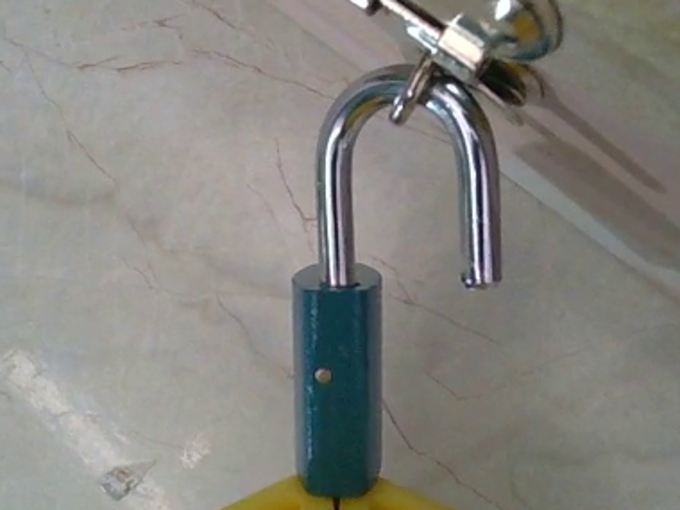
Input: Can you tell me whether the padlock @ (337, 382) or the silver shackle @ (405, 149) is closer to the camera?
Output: The padlock.
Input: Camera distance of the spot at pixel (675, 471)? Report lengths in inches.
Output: 4.6in.
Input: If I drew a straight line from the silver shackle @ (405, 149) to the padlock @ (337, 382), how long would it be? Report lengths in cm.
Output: 5.8cm.
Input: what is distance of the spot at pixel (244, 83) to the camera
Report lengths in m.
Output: 0.135m.
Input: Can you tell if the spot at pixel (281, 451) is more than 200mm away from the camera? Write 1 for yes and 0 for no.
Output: 0
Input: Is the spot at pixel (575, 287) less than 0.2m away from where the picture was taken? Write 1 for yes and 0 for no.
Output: 1
